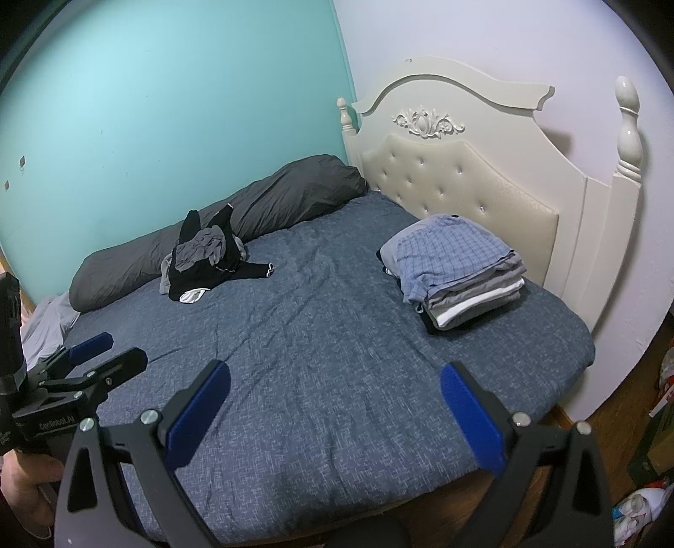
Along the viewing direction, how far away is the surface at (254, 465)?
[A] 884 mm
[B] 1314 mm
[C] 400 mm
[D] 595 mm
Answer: [C] 400 mm
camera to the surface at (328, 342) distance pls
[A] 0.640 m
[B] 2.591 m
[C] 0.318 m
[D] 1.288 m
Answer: [A] 0.640 m
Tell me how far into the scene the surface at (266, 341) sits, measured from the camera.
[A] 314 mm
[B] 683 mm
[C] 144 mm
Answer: [B] 683 mm
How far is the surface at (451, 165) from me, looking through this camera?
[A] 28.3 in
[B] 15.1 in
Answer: [A] 28.3 in
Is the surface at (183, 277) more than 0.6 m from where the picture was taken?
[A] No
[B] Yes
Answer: [B] Yes
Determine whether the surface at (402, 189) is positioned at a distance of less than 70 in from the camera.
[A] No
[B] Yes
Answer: [B] Yes
